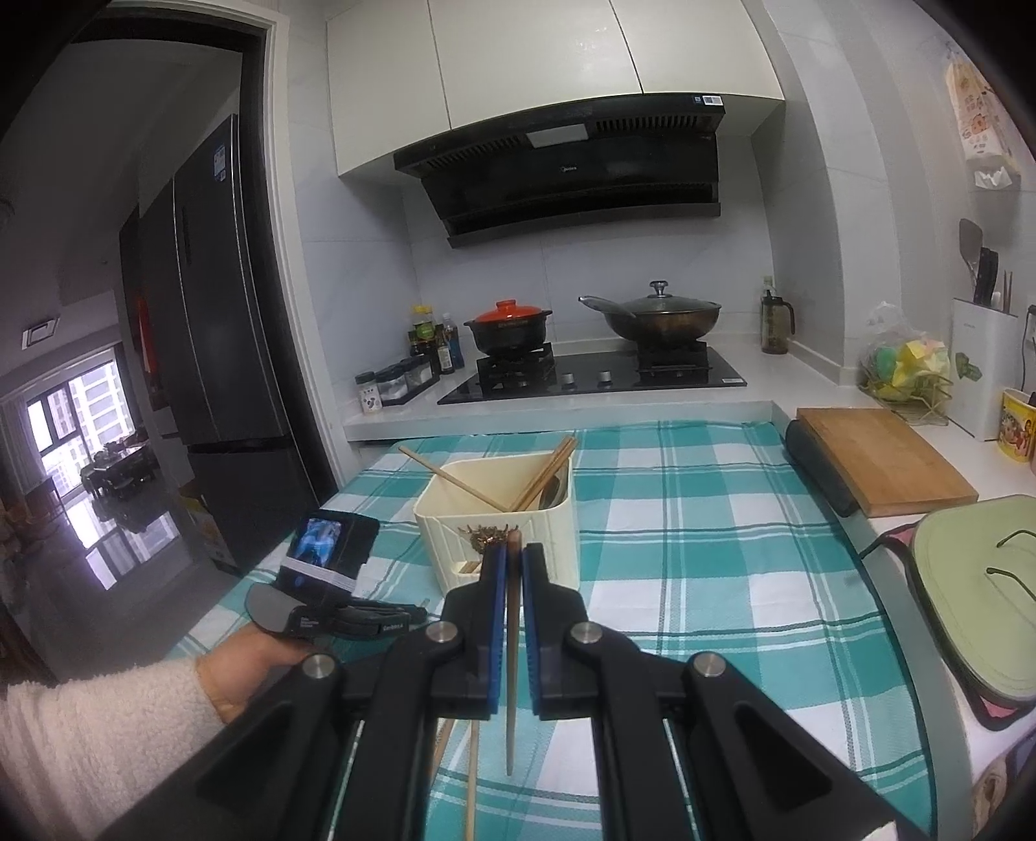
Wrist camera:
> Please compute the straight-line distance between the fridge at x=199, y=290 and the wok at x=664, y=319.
Straight line: 53.1 in.
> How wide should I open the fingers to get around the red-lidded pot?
Best guess: 8.6 in.
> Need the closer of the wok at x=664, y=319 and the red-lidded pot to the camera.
The nearer one is the wok.
